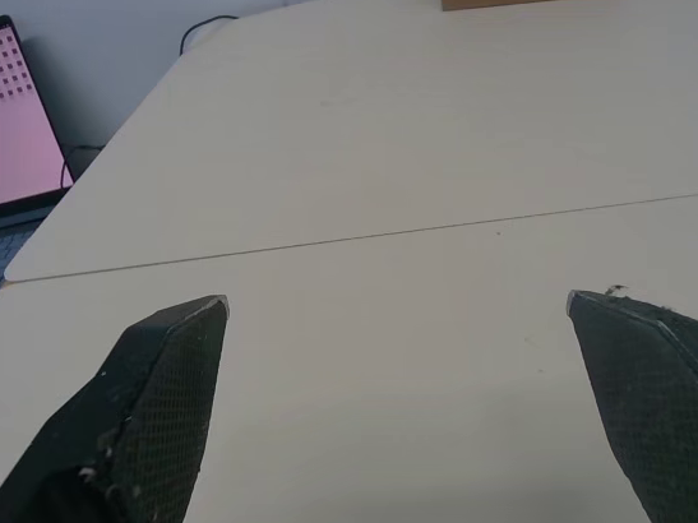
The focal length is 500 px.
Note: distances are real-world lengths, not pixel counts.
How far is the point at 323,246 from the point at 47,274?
0.17 meters

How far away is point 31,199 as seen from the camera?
28.12 inches

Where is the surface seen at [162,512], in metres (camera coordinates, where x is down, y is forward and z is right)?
(0.035, 0.069, -0.026)

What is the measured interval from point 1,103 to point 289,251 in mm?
674

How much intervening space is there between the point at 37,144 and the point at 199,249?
609 millimetres

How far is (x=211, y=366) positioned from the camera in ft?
0.31

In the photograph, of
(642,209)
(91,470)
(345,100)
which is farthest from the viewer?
(345,100)

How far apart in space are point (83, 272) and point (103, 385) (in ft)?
0.85

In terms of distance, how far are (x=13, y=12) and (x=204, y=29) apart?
0.889 feet

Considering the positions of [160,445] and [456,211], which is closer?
[160,445]

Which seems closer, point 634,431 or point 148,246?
point 634,431

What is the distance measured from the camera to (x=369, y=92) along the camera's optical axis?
0.39m

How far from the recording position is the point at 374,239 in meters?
0.25

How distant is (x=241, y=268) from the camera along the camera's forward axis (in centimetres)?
26.1

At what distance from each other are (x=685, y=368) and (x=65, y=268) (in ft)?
1.04

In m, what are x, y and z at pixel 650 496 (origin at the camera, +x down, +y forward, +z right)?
(0.036, 0.073, 0.046)

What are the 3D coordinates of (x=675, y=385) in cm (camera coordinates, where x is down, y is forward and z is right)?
(1.7, 6.6, 4.5)

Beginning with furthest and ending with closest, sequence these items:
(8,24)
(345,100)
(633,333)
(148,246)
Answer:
(8,24)
(345,100)
(148,246)
(633,333)

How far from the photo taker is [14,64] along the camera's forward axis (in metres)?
0.67

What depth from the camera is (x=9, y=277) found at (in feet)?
1.01

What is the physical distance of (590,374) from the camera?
9.4 cm

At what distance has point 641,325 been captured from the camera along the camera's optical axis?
74 mm

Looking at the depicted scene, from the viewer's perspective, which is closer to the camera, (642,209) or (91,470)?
(91,470)
